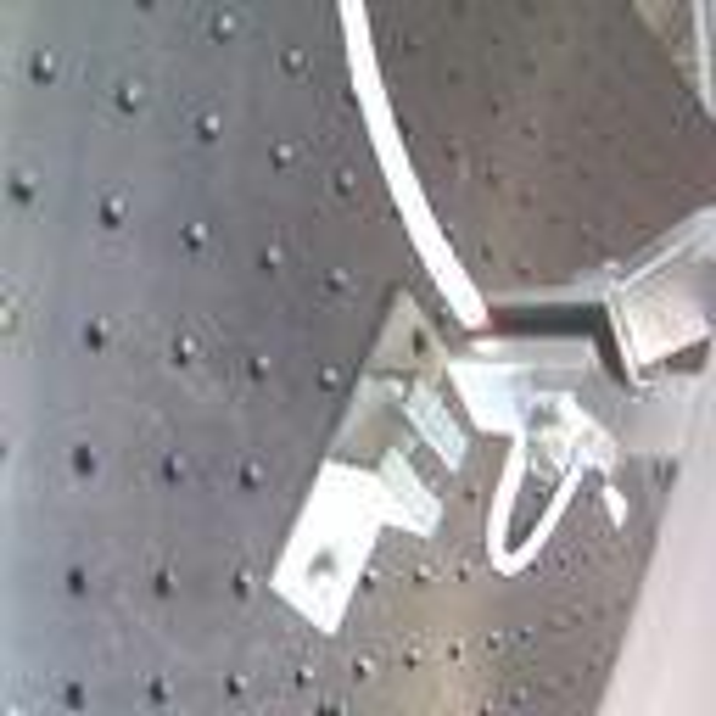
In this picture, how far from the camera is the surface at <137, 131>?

6.1 inches.

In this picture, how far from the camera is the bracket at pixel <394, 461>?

6.9 inches.

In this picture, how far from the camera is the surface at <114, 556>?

5.9 inches.

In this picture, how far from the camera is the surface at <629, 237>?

12.6 inches.

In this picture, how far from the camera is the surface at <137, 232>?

6.1 inches.

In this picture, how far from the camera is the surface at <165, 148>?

6.3 inches.

